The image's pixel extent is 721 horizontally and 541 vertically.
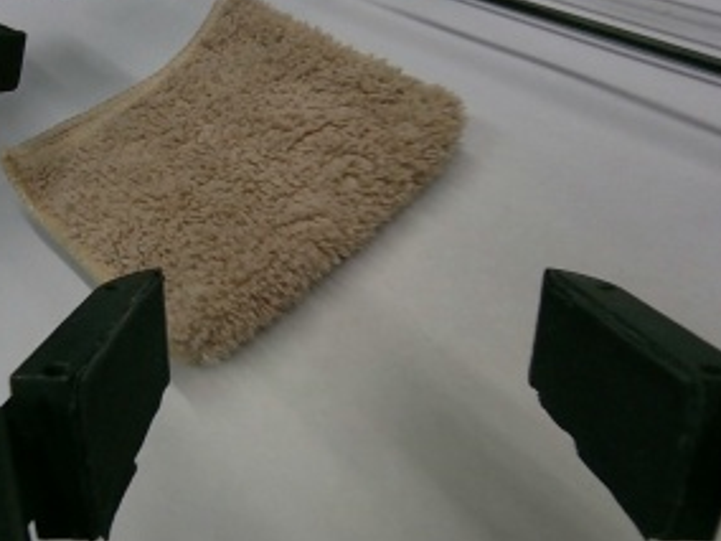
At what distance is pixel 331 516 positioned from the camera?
0.137 meters

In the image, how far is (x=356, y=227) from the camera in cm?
17.0

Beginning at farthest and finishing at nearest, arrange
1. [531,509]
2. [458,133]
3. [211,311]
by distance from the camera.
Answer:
1. [458,133]
2. [211,311]
3. [531,509]

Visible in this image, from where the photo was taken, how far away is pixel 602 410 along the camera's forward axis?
0.083 m

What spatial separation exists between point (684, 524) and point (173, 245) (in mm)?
145

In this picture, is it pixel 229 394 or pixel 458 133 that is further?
pixel 458 133

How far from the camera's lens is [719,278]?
162 millimetres

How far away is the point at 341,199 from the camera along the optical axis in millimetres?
172

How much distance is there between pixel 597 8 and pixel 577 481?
192 millimetres

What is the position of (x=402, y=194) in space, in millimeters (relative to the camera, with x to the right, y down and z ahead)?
(13, -24, 177)

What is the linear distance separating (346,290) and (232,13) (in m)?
0.139

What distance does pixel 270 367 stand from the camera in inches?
6.37

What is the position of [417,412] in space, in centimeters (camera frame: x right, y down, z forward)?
(1.5, 3.8, 15.0)

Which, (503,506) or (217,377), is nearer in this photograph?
(503,506)

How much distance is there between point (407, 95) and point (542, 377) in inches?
4.81

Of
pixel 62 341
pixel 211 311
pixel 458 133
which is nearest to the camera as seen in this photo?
pixel 62 341

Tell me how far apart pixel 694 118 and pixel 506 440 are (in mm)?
131

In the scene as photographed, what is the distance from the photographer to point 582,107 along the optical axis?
20.5 cm

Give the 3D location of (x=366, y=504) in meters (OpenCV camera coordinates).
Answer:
(0.001, 0.058, 0.138)

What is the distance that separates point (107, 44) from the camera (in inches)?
10.90

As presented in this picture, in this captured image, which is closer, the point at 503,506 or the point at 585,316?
the point at 585,316

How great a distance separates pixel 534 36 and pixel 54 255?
209mm

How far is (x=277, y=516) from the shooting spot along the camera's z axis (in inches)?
5.44
